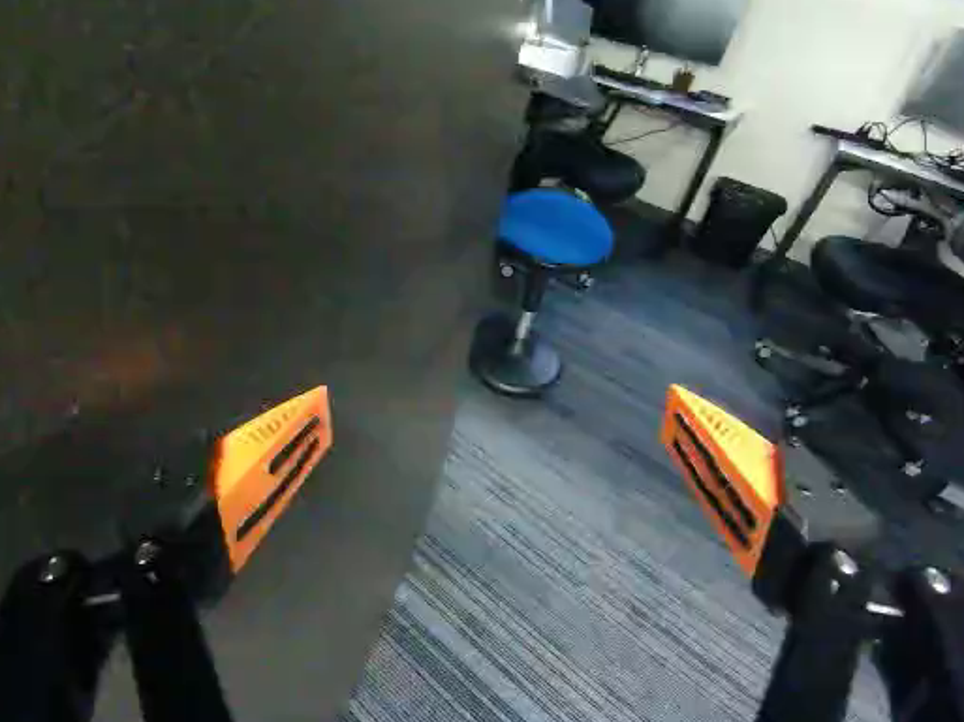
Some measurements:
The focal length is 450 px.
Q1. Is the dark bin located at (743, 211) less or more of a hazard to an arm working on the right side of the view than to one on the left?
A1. more

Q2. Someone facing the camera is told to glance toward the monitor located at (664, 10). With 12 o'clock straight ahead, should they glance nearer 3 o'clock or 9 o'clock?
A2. 9 o'clock

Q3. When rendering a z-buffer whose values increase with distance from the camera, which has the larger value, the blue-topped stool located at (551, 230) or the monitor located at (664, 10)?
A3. the monitor

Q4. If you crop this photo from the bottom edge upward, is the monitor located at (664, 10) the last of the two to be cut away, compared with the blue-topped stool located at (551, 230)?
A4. yes

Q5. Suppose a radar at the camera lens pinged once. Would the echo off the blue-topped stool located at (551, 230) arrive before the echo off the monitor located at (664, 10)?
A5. yes

